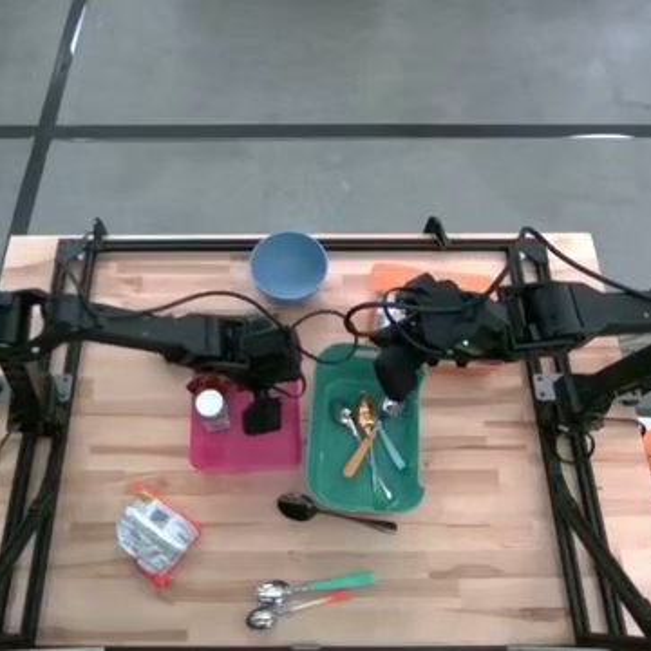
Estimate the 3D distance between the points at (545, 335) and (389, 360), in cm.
16.9
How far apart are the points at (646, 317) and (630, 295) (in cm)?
2.8
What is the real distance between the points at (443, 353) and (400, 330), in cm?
6.5
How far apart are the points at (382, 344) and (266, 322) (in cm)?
24.7
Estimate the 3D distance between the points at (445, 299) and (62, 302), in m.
0.443
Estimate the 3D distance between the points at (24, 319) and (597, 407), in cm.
82.4
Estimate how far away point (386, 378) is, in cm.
68.3
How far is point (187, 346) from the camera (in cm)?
75.4
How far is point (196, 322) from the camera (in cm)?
77.4
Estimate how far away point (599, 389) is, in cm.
86.0
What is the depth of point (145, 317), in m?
0.741
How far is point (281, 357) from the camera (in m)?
0.807
